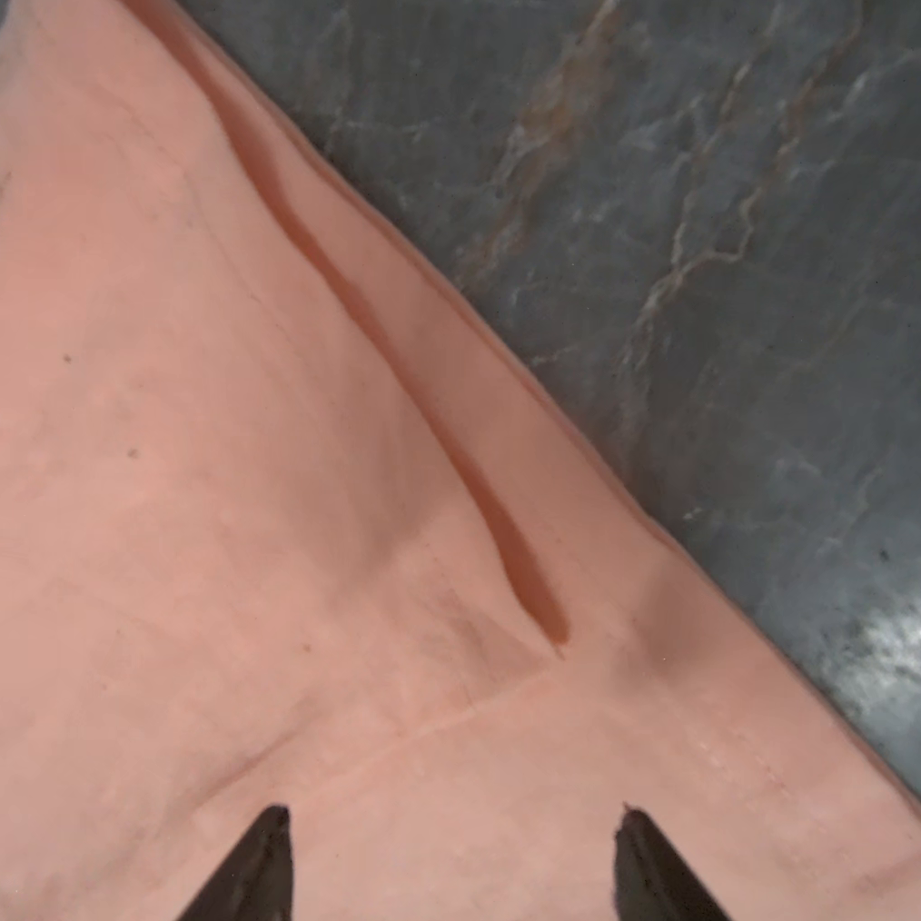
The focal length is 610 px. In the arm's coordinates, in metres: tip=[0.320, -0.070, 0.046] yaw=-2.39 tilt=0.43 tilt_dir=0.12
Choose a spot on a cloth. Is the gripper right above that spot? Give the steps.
Cloth: at (205, 545)
Where the gripper would land: (506, 710)
Offset right in the picture: about -0.071 m
Offset up in the picture: about 0.028 m
Picture right, in the arm's axes = (cos(yaw), sin(yaw)) = (cos(-2.39), sin(-2.39)) = (-0.731, -0.683)
Picture up, in the arm's axes = (-sin(yaw), cos(yaw)) = (0.683, -0.731)
Move = offset right * picture right + offset up * picture up = -0.071 * (-0.731, -0.683) + 0.028 * (0.683, -0.731) = (0.071, 0.028) m
New position = tip + move = (0.320, -0.070) + (0.071, 0.028) = (0.391, -0.042) m
Length of the move = sqrt(0.071^2 + 0.028^2) = 0.076 m
Lined up (within 0.02 m)? 0.076 >= 0.02, so no
